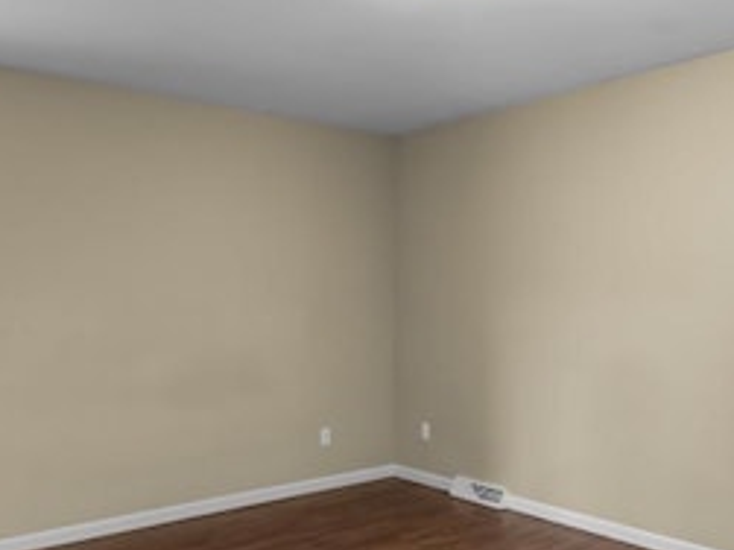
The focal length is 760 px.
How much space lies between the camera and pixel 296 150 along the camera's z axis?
5455 millimetres

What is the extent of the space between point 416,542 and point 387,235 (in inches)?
96.4

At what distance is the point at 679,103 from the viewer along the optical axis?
3901 millimetres

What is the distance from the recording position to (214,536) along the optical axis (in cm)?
449

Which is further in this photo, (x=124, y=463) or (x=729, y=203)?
(x=124, y=463)

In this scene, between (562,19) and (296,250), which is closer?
(562,19)

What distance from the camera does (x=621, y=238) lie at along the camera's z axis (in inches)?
165

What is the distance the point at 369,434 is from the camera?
5.72 meters

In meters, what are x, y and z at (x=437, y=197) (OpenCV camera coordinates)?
(0.55, -0.55, 5.49)

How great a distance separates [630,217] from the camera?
4.15 m

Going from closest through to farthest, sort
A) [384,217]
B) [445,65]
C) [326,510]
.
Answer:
[445,65] < [326,510] < [384,217]

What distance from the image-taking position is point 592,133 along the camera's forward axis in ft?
14.4

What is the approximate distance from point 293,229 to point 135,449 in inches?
69.4

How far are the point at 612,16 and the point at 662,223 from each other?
1.21m

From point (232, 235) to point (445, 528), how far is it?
2.33 metres

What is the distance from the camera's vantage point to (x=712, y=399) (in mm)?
3694

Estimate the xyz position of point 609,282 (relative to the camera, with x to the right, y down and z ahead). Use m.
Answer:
(1.43, 0.05, 4.26)

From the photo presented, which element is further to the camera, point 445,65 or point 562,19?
point 445,65

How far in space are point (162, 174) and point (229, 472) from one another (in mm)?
1950

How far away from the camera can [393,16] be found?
3.44 meters

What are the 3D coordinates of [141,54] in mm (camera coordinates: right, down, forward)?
(-1111, -1120, 4132)

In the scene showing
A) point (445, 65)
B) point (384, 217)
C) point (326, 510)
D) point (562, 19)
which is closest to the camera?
point (562, 19)

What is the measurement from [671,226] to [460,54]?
144 cm
